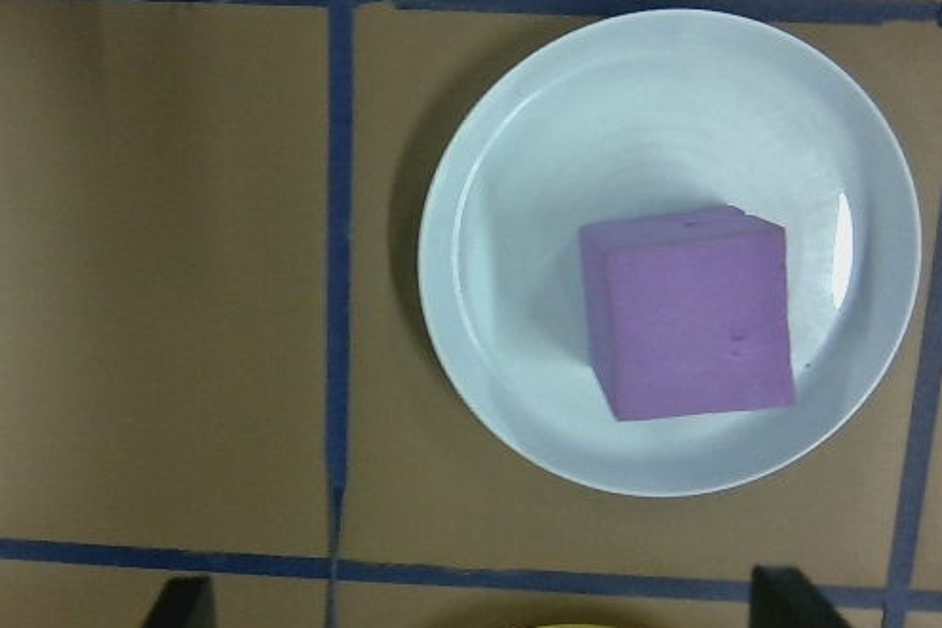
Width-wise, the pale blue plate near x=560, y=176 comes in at 21.6 centimetres.
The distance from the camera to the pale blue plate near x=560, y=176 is 38.2 centimetres.
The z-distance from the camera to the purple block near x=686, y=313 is 33.4 centimetres.
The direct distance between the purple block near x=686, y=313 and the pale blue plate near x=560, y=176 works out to 8.5 centimetres.
